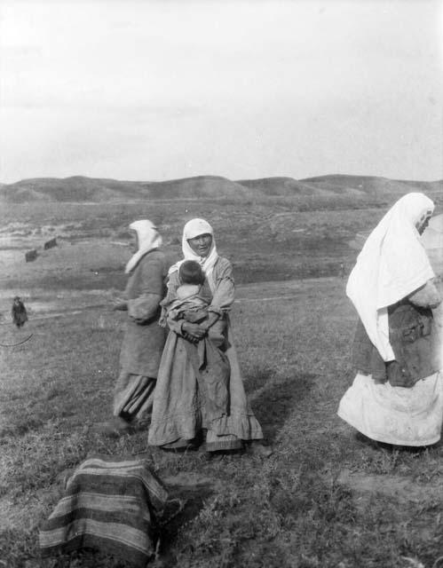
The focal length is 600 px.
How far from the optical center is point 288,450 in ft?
15.8

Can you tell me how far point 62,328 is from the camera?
12.9m

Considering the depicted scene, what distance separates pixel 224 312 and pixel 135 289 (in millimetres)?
937

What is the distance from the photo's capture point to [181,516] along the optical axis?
12.3ft

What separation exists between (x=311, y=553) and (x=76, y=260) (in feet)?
74.8

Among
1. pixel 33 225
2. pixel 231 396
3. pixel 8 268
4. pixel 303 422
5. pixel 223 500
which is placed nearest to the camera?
pixel 223 500

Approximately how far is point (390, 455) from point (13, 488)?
9.10 feet

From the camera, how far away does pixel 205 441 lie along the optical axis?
4949mm

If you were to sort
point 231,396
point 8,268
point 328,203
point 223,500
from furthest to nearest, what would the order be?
1. point 328,203
2. point 8,268
3. point 231,396
4. point 223,500

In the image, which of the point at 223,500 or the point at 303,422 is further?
the point at 303,422

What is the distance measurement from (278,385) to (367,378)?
2442mm

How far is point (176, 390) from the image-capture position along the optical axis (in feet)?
15.6

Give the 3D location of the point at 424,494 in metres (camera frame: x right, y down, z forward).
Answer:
(1.33, 1.38, 3.91)

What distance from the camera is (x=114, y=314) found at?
15.3 metres

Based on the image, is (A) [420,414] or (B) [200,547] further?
(A) [420,414]

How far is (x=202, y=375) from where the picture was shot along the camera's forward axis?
15.2 feet

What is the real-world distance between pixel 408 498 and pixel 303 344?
17.1ft

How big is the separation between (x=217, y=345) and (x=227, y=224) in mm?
30448

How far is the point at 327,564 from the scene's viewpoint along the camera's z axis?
3.16 metres

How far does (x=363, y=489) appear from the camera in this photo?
405 centimetres

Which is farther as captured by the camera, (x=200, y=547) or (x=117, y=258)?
(x=117, y=258)

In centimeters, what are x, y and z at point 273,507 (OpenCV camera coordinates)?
(33, 140, 375)

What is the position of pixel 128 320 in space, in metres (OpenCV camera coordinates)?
(-0.83, 0.33, 5.32)
